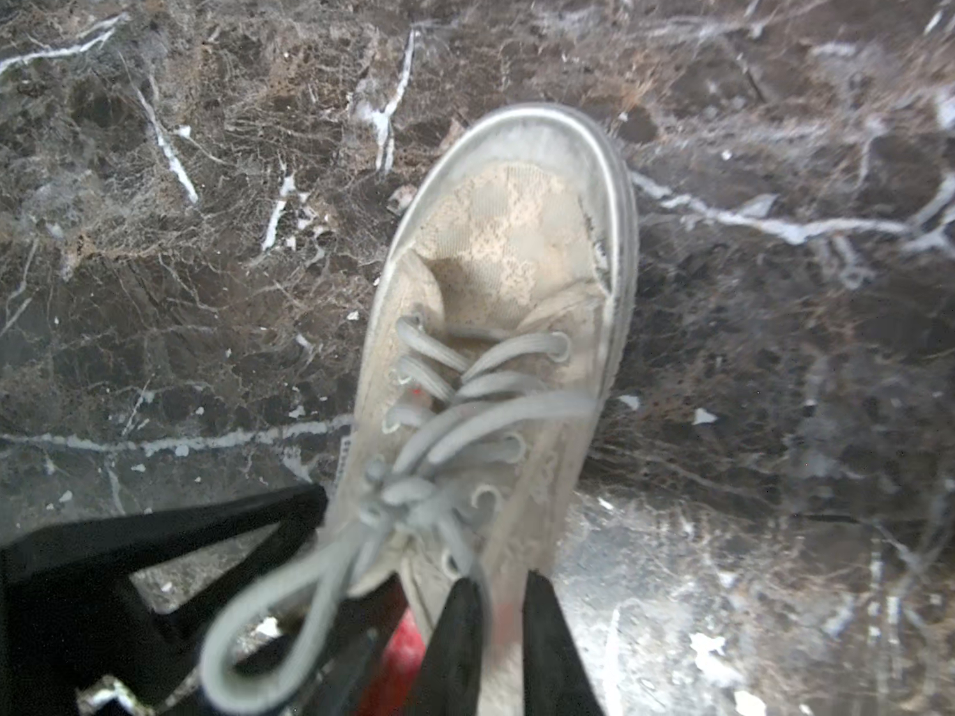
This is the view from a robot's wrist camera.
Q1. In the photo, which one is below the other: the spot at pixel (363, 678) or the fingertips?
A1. The spot at pixel (363, 678).

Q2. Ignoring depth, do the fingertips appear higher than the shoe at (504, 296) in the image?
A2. Nope.

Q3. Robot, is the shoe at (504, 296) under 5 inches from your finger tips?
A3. Yep.

